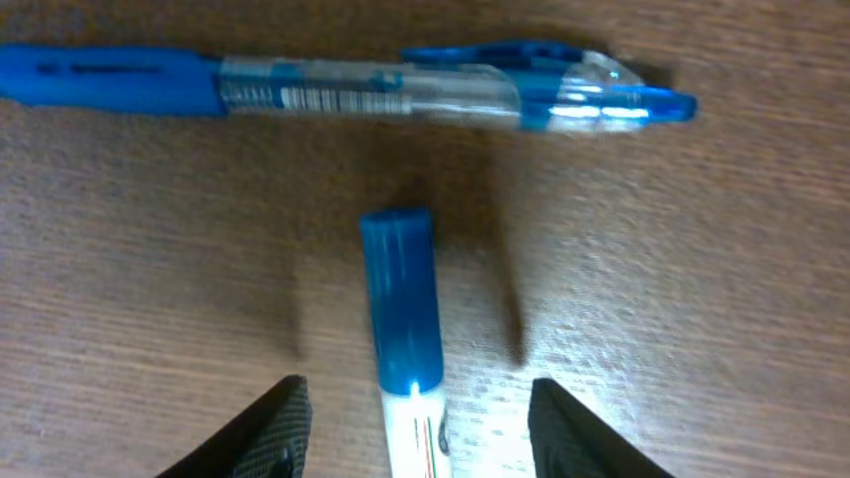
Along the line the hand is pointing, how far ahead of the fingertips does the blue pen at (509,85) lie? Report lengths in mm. 11
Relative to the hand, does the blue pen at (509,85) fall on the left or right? right
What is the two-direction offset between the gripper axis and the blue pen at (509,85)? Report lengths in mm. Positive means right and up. 16, 64
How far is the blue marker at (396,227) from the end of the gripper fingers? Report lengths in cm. 4
